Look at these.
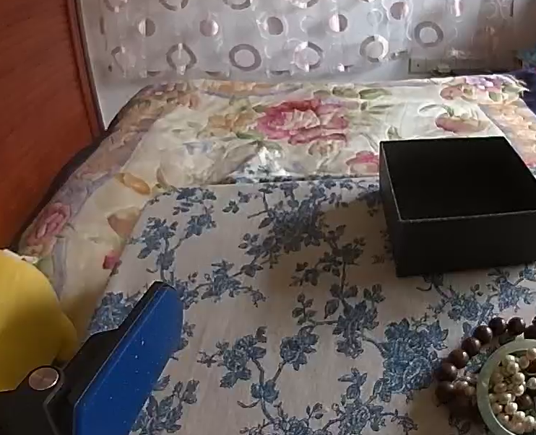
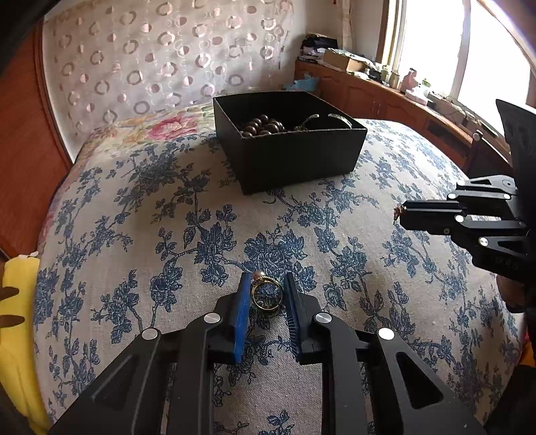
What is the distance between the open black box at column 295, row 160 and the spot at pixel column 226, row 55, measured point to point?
About 2.01 m
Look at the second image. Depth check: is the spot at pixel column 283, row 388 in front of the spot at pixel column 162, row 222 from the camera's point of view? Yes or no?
Yes
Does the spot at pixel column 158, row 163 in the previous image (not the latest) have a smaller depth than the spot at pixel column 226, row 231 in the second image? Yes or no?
No
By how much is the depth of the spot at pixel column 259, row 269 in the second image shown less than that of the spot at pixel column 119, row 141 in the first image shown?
1.06 m
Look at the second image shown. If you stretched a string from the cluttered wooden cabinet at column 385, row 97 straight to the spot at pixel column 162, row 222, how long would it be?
About 1.56 m
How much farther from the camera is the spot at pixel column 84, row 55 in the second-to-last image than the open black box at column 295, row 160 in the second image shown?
1.09 m
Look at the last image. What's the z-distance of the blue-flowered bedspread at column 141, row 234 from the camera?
About 0.15 m
